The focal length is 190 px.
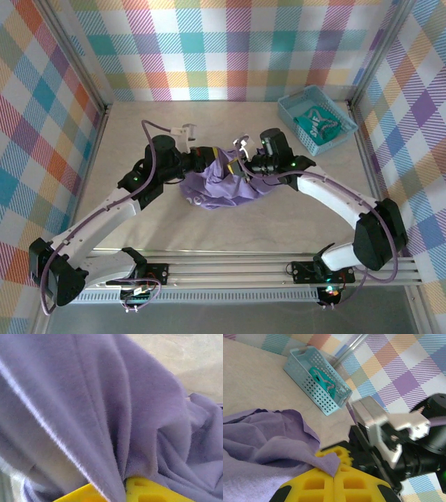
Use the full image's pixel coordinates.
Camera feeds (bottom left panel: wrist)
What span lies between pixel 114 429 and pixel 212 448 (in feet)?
0.588

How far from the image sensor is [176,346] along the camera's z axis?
1.259ft

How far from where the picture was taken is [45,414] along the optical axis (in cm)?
5.2

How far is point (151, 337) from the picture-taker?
0.424m

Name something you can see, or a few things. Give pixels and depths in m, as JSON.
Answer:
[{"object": "t-shirt", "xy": [112, 393], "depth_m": 0.075}]

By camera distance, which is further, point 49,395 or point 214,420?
point 214,420

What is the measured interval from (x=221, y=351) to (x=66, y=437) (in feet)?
1.251

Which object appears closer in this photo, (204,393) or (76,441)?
(76,441)

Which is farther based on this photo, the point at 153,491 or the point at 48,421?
the point at 153,491

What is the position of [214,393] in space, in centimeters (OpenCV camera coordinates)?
(17.1, -4.0, 30.6)

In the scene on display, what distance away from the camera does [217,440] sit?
212mm

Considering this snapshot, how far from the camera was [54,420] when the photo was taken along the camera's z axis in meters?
0.052

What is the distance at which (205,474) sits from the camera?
0.192 metres

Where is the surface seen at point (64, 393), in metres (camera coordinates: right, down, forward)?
(-0.014, -0.007, 0.058)

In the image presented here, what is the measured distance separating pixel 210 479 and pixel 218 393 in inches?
6.78

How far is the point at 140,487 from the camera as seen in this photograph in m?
0.076

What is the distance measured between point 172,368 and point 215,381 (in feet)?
0.270

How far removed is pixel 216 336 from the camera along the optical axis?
36.0cm
